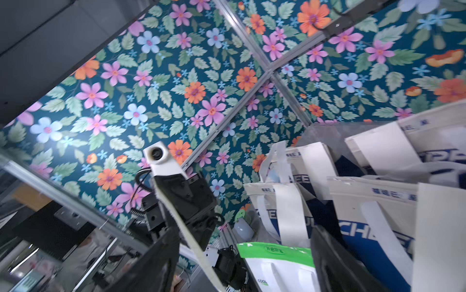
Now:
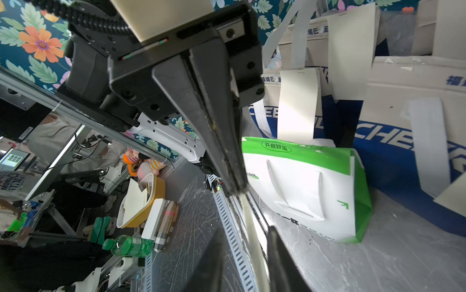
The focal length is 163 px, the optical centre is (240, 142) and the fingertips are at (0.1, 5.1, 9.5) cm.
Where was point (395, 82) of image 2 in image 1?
[346, 192]
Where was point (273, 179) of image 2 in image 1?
[280, 283]
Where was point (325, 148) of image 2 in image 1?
[306, 249]
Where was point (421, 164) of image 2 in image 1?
[389, 252]
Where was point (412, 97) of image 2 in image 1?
[361, 202]
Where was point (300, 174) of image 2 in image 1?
[298, 275]
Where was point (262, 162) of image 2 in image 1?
[268, 267]
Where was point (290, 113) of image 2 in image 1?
[286, 215]
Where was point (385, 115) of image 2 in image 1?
[354, 215]
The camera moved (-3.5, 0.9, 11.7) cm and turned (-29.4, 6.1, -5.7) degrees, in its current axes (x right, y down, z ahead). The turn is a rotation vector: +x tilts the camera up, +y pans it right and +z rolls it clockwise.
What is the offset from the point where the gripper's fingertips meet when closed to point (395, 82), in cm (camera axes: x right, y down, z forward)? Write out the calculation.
In image 1: (346, 192)
Lens distortion: small
With the camera's turn undone = (346, 192) rotated by (29.4, -6.1, 5.7) degrees = (319, 115)
Shift in x = 319 - 395 = -76 px
Pixels from centre = 319 - 240 = 79 px
Depth = (focal length × move right - pixels from centre × move ahead) / shift = (163 × (-3.5) - 79 × 11.7) / (-76) = (-570.5 - 924.3) / (-76) = -1494.8 / (-76) = 19.7 cm
Right of the camera ≈ 18.8 cm
Down from the camera ≈ -6.7 cm
From the fingertips = (right, down, depth) - fingertips = (18.8, -6.7, 19.7) - (0.1, 5.1, 9.5) = (18.7, -11.8, 10.2) cm
Would the fingertips close on that exact spot? no
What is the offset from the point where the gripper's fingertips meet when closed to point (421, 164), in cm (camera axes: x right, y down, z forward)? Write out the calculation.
In image 1: (389, 252)
Lens distortion: small
With the camera's turn undone = (389, 252) rotated by (29.4, -6.1, 5.7) degrees = (333, 161)
Shift in x = 333 - 421 = -88 px
Pixels from centre = 333 - 240 = 93 px
Depth = (focal length × move right - pixels from centre × move ahead) / shift = (163 × (-3.5) - 93 × 11.7) / (-88) = (-570.5 - 1088.1) / (-88) = -1658.6 / (-88) = 18.8 cm
Right of the camera ≈ 21.0 cm
Down from the camera ≈ 2.4 cm
From the fingertips = (right, down, depth) - fingertips = (21.0, 2.4, 18.8) - (0.1, 5.1, 9.5) = (20.9, -2.7, 9.3) cm
Would the fingertips close on that exact spot? no
